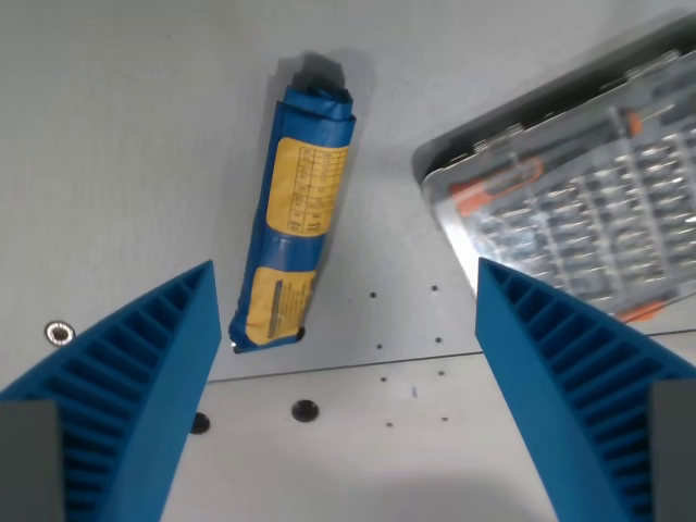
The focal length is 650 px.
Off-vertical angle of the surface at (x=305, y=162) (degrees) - 87 degrees
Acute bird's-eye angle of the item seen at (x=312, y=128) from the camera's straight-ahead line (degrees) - 16 degrees
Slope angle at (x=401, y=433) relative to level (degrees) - 0 degrees
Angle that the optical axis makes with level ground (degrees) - 64 degrees
